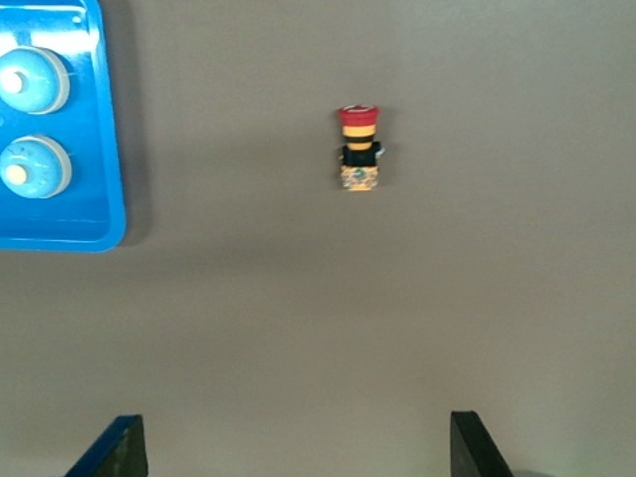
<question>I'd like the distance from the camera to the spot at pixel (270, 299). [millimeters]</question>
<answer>It's roughly 572 mm from the lens.</answer>
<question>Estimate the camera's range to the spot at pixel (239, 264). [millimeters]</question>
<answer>561 mm.</answer>
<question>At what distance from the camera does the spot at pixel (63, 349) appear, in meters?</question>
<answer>That's 0.619 m.</answer>
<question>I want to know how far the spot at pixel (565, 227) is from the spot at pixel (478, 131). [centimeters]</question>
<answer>Best guess: 13.4 cm.</answer>
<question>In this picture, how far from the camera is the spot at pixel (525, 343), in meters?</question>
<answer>0.561 m or so.</answer>
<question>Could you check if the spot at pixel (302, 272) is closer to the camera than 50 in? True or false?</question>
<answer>True</answer>
